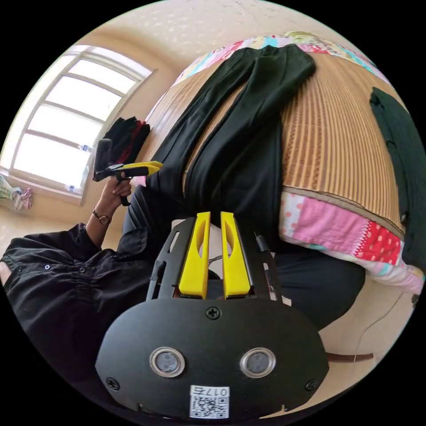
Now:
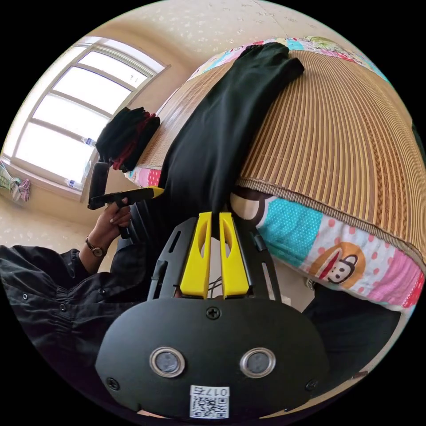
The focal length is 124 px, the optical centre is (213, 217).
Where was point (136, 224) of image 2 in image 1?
[137, 213]
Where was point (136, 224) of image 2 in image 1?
[137, 212]
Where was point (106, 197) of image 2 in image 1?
moved
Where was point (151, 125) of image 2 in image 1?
[142, 131]
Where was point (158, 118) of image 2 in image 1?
[148, 125]
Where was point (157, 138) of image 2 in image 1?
[149, 142]
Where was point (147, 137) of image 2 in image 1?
[140, 143]
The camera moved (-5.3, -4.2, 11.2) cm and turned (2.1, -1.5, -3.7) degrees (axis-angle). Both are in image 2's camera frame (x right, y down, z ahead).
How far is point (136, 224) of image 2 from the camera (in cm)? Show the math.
Same point in image 1: (137, 212)
Lens distortion: too large to triangulate
Estimated depth ≈ 34.6 cm
